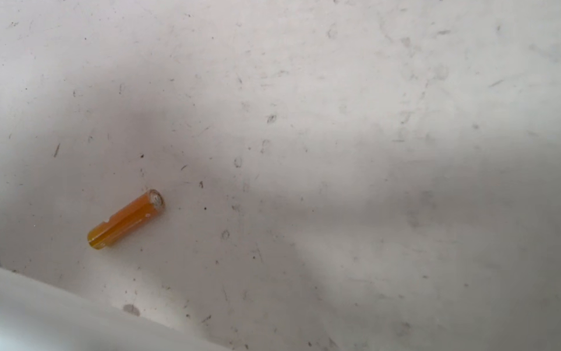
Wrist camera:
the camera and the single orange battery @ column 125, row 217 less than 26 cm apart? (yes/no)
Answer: yes
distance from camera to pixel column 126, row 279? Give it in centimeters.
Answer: 18.1
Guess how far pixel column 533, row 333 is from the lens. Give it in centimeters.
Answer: 11.5
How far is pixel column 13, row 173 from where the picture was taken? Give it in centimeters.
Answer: 23.2
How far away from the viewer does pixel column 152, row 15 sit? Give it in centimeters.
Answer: 20.1
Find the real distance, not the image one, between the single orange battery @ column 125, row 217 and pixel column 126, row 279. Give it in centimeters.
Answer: 2.9
